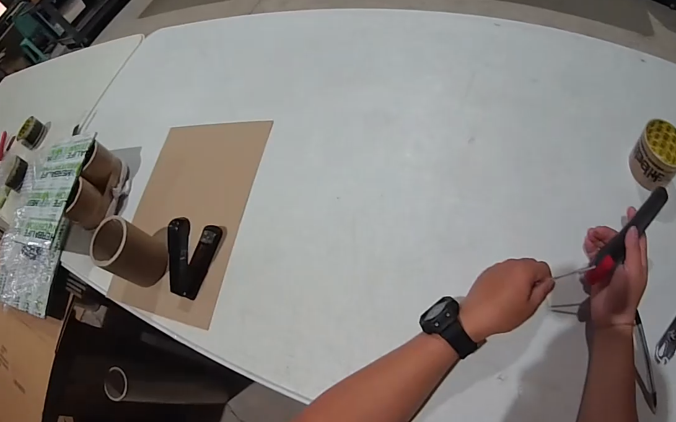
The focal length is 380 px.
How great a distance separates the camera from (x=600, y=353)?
33.6cm

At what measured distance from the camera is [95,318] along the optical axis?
159.9 centimetres

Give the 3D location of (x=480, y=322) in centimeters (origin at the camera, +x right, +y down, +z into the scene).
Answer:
(14.5, 11.1, 35.5)

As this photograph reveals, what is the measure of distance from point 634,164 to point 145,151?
913 mm

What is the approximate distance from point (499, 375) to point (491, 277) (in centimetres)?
12.3

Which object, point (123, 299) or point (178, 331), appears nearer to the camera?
point (178, 331)

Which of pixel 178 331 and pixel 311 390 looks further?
pixel 178 331

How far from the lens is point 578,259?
0.422 meters

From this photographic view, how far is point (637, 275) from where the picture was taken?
326 millimetres

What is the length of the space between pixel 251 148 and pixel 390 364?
0.442m

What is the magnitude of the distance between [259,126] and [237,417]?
1.048m

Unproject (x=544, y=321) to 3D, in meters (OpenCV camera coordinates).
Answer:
(0.257, 0.133, 0.406)

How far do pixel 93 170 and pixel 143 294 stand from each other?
0.886 feet

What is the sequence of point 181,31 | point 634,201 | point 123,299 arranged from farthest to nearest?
point 181,31
point 123,299
point 634,201

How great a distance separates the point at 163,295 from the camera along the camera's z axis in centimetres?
57.1

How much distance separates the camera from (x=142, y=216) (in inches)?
25.55

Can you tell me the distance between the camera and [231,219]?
0.594 metres

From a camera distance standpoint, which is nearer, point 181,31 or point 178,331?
point 178,331

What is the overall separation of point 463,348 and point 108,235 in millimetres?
534

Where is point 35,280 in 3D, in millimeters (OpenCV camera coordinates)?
(-718, 159, 683)

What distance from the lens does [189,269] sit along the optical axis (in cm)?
56.1

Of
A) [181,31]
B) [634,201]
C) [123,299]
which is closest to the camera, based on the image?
[634,201]

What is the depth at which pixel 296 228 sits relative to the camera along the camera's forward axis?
547 millimetres
